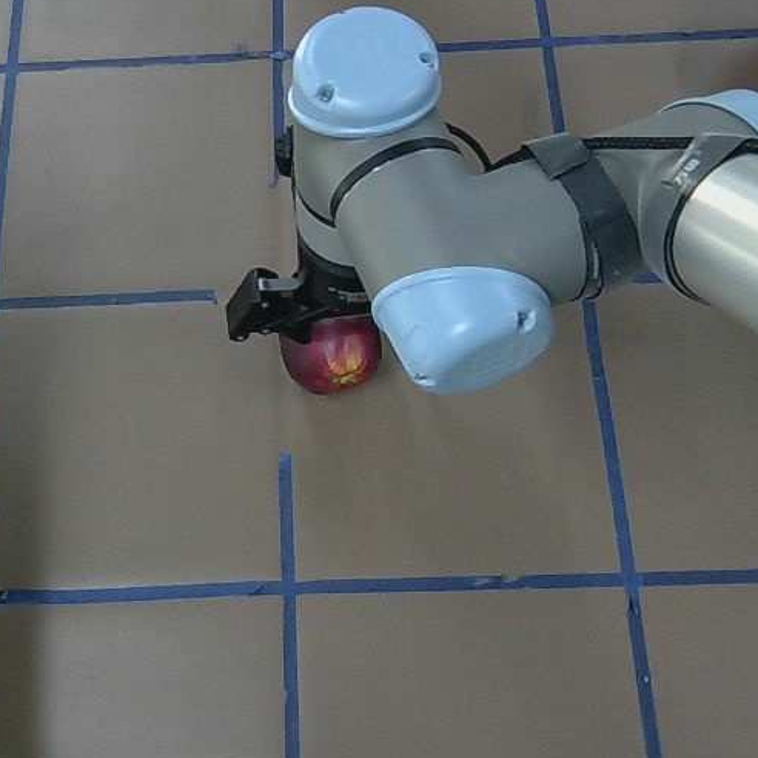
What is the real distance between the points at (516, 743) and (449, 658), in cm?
7.0
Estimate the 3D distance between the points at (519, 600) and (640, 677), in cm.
9.4
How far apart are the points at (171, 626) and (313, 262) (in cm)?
29.4
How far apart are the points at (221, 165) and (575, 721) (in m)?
0.52
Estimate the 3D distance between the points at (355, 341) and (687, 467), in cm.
26.8
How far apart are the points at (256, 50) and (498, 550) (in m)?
0.49
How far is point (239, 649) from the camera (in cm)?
77.0
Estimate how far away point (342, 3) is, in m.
1.00
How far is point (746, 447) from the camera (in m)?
0.81
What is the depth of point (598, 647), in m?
0.76
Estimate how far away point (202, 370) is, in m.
0.86
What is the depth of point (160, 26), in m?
1.00
